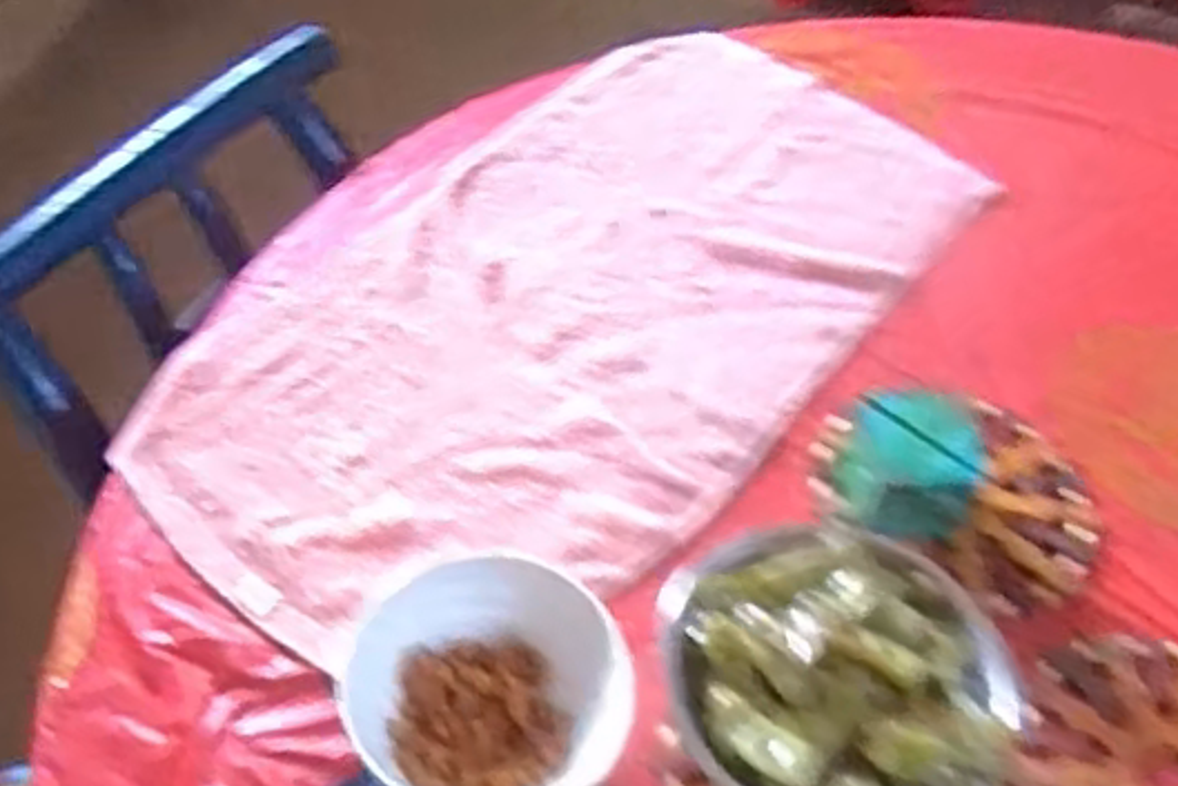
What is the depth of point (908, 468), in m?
0.72
